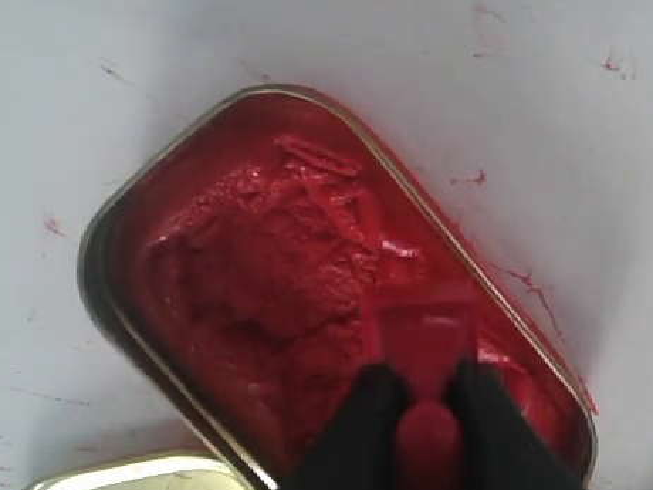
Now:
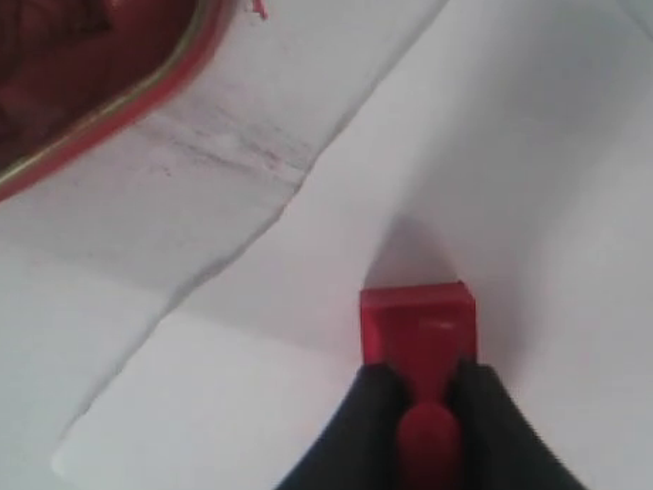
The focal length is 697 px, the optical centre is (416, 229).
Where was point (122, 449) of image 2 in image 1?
out of view
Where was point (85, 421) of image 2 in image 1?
out of view
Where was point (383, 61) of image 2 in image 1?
out of view
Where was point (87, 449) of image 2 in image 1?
out of view
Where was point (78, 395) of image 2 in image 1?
out of view
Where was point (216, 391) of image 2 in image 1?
out of view
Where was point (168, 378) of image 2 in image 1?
out of view
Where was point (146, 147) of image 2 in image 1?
out of view
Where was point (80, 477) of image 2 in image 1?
out of view
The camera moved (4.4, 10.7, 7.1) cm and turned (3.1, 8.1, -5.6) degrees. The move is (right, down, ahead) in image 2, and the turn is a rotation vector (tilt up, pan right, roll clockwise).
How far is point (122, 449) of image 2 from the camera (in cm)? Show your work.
Same point in image 1: out of view, so can't triangulate
Estimated depth ≈ 13.8 cm
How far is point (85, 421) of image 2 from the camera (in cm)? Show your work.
Same point in image 1: out of view, so can't triangulate
Estimated depth ≈ 13.7 cm
